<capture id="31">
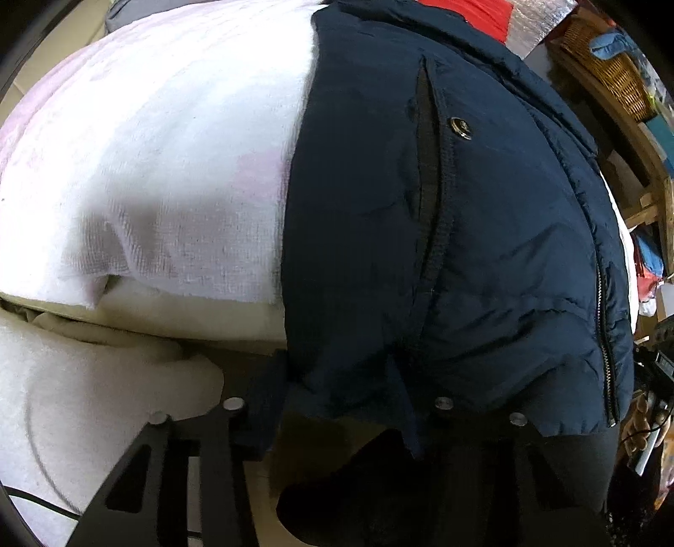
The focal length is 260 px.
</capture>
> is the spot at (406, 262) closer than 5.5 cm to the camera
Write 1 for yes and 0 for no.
0
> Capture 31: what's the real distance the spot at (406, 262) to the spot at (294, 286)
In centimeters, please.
4.8
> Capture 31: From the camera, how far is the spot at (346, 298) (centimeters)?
10.5
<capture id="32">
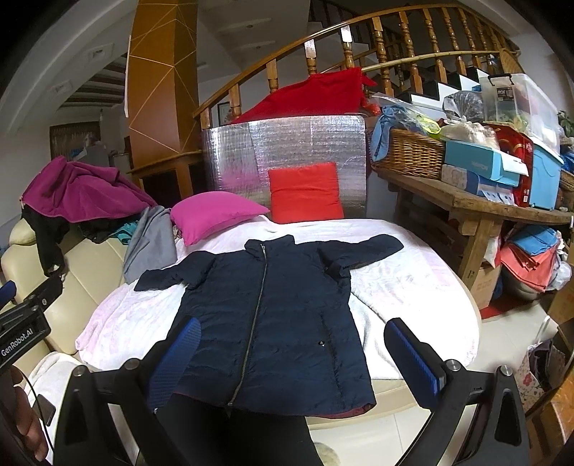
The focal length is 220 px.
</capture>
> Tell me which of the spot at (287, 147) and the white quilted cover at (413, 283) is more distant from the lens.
spot at (287, 147)
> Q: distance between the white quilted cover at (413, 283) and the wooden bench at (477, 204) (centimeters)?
36.6
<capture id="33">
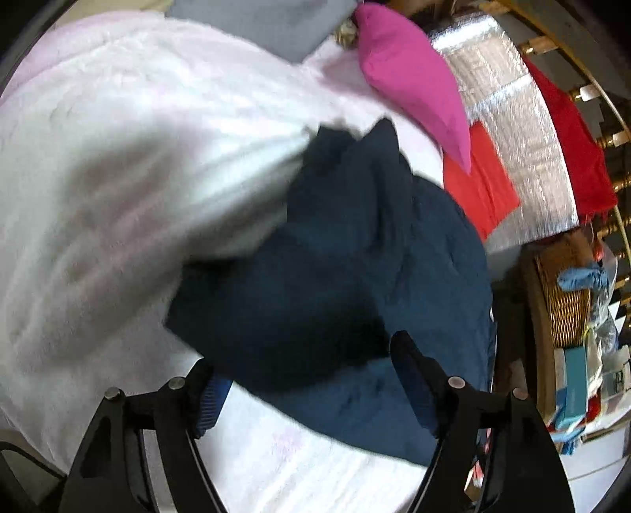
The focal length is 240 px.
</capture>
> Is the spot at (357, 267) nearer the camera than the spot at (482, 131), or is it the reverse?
spot at (357, 267)
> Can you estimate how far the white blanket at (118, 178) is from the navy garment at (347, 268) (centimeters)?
15.0
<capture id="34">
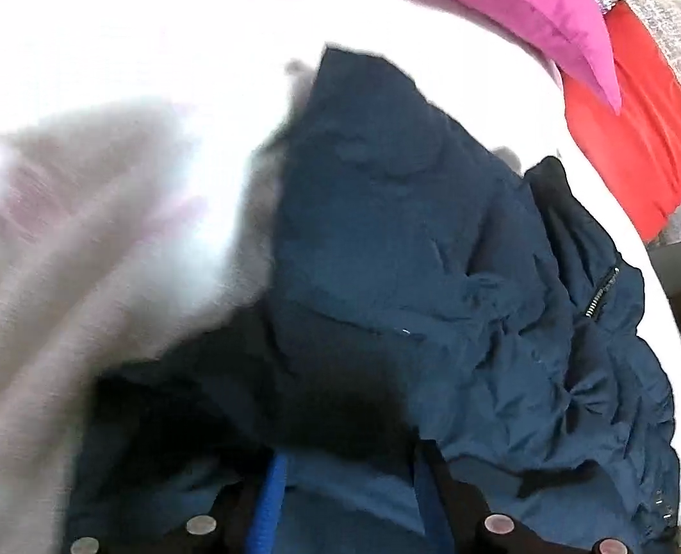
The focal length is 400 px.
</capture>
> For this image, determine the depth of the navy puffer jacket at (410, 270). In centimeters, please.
15.1
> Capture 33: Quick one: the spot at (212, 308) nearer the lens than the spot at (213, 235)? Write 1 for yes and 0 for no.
1
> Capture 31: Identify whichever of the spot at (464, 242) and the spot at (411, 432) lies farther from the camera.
spot at (464, 242)
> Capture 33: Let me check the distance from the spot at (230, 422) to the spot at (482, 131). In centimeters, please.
106.0
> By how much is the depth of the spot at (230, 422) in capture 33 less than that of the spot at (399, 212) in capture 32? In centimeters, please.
121.1
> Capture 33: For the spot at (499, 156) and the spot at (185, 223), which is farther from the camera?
spot at (499, 156)
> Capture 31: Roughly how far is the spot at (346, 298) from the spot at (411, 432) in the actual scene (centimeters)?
5.8
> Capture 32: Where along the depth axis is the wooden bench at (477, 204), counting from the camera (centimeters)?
52.8
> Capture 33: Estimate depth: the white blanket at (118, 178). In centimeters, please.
10.4
